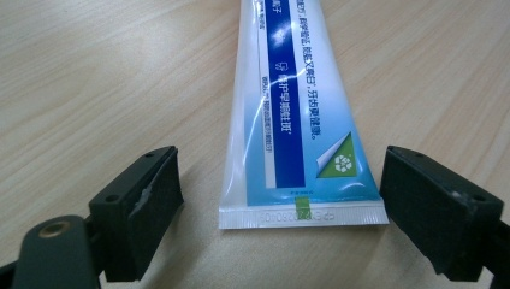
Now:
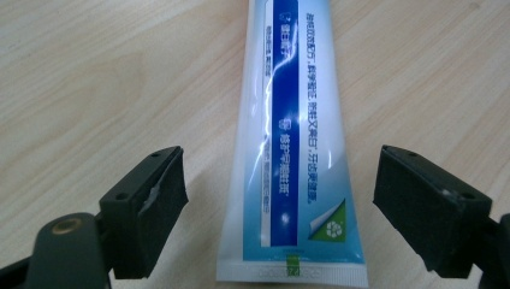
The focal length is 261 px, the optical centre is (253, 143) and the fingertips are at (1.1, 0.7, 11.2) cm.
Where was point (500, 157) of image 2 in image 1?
[503, 103]
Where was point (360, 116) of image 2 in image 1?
[355, 76]
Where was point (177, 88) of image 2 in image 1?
[176, 62]
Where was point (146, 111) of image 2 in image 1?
[145, 82]
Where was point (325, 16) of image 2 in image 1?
out of view
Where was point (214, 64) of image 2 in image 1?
[211, 42]
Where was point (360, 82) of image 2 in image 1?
[351, 50]
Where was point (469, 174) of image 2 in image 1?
[475, 119]
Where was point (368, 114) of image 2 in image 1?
[363, 75]
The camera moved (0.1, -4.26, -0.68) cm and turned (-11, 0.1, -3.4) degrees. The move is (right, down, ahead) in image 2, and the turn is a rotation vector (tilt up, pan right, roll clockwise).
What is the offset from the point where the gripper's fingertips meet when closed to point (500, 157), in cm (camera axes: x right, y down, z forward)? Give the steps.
Match in image 1: (503, 103)
Lens distortion: small
Without the rotation = (503, 103) rotated by (11, -0.1, 3.4) degrees = (517, 66)
Disparity in y = 66 - 157 = -91 px
Pixels from centre = 66 - 143 = -77 px
Depth = (focal length * move down - pixels from centre * move ahead) / disparity = (261 * (-4.26) - (-77) * (-0.68)) / (-91) = (-1111.86 - 52.36) / (-91) = -1164.22 / (-91) = 12.8 cm
Right of the camera = (x - centre x) * depth / focal length = (500 - 253) * 12.8 / 261 = 12.1 cm
Down from the camera = (y - centre y) * depth / focal length = (157 - 143) * 12.8 / 261 = 0.7 cm
Offset = (right, down, depth) - fingertips = (12.1, 0.7, 12.8) - (1.1, 0.7, 11.2) = (11.0, 0.0, 1.6) cm
Is that point where the fingertips would close? no
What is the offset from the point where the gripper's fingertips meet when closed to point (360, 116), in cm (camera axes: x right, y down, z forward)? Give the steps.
Match in image 1: (355, 76)
Lens distortion: small
Without the rotation = (355, 76) rotated by (11, -0.1, 3.4) degrees = (367, 26)
Disparity in y = 26 - 116 = -90 px
Pixels from centre = 26 - 143 = -117 px
Depth = (focal length * move down - pixels from centre * move ahead) / disparity = (261 * (-4.26) - (-117) * (-0.68)) / (-90) = (-1111.86 - 79.56) / (-90) = -1191.42 / (-90) = 13.2 cm
Right of the camera = (x - centre x) * depth / focal length = (360 - 253) * 13.2 / 261 = 5.4 cm
Down from the camera = (y - centre y) * depth / focal length = (116 - 143) * 13.2 / 261 = -1.4 cm
Offset = (right, down, depth) - fingertips = (5.4, -1.4, 13.2) - (1.1, 0.7, 11.2) = (4.3, -2.1, 2.0) cm
Is that point where the fingertips would close? no
